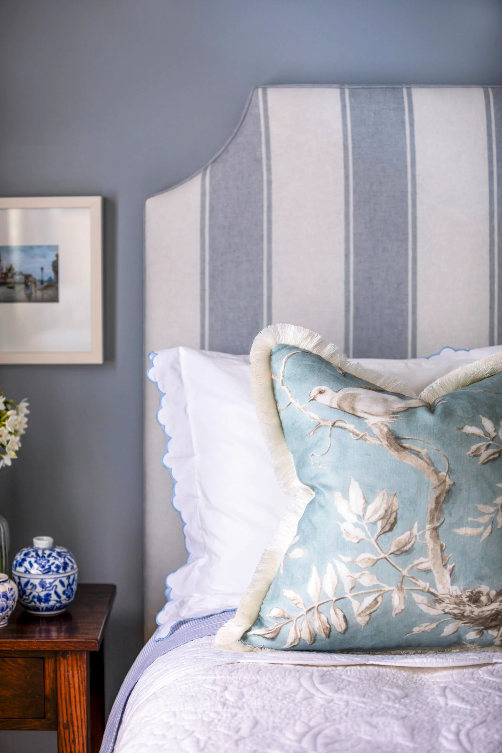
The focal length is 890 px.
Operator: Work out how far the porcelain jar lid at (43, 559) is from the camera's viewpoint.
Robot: ~1.64 m
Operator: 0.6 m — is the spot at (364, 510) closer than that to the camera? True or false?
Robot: false
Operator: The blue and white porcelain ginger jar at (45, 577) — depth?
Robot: ~1.62 m
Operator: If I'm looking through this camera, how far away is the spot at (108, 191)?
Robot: ~1.88 m
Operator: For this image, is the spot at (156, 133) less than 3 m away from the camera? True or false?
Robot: true
